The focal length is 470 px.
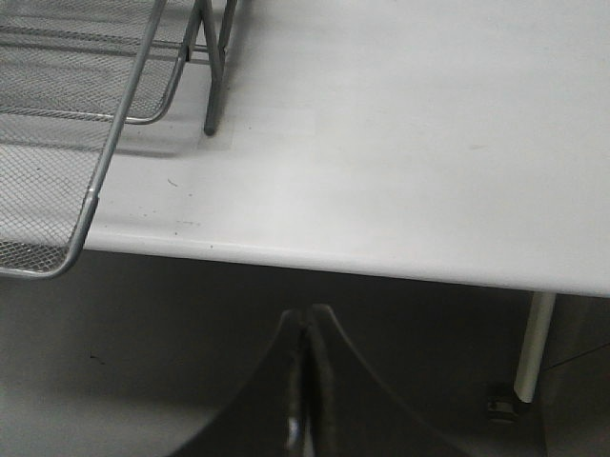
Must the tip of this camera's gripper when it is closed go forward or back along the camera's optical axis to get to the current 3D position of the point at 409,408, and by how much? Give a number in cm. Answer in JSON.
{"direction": "back", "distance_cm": 4.5}

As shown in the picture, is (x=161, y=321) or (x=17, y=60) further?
(x=161, y=321)

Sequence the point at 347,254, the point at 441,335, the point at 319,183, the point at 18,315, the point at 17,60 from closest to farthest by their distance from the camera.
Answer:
the point at 347,254, the point at 319,183, the point at 17,60, the point at 441,335, the point at 18,315

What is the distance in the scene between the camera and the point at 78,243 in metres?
0.258

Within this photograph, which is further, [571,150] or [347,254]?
[571,150]

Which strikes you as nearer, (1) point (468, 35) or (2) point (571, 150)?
(2) point (571, 150)

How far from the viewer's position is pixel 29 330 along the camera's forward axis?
1.078 meters

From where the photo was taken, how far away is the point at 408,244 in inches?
14.86

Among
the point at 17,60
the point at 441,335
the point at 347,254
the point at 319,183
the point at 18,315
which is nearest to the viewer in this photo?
the point at 347,254

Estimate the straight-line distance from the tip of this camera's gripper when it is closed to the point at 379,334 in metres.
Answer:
0.912

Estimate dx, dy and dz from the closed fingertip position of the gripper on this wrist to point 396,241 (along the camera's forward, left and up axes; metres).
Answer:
(0.262, -0.073, 0.013)

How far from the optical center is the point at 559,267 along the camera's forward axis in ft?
1.215

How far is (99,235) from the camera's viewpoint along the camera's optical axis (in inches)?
14.93

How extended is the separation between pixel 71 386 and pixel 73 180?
0.814 m

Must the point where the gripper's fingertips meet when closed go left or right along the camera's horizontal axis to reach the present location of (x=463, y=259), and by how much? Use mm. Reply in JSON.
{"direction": "right", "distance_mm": 125}

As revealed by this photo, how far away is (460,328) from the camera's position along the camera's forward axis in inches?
37.61

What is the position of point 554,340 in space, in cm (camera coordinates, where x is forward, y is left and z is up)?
(78.0, -41.5, -20.3)

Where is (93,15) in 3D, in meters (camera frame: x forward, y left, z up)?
(0.479, 0.211, 0.204)

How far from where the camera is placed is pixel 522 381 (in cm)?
78.4

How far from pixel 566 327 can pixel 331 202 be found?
563mm

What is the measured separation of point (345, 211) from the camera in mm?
390

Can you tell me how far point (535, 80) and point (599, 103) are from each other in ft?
0.202

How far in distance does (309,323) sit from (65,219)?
34.2cm

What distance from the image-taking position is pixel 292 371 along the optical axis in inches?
3.26

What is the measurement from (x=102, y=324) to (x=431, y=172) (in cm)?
90.9

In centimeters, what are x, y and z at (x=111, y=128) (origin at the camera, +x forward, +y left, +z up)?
(27.4, 11.0, 5.2)

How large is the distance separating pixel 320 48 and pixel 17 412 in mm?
1020
